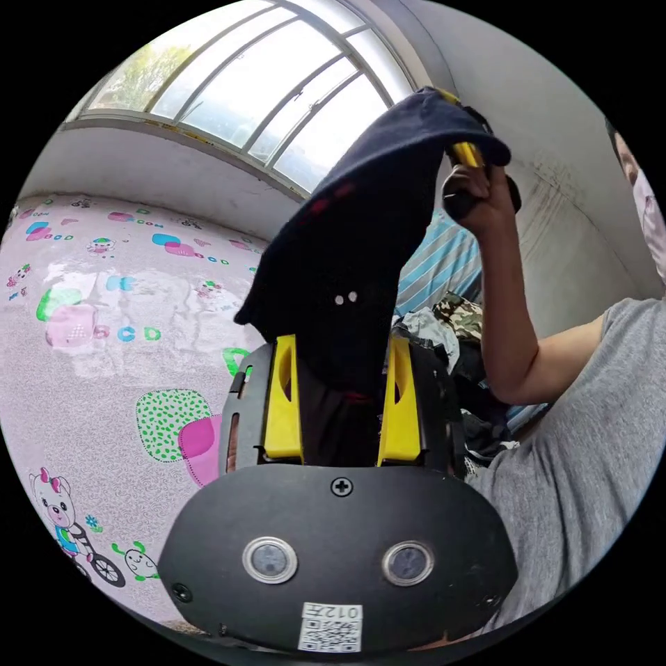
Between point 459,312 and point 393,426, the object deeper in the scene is point 459,312.
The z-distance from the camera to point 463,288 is 41.0 inches.
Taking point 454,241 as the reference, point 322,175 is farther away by 11.9 inches.
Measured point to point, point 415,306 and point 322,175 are 53.3 inches apart.
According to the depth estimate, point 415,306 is 48.1 inches from the camera.
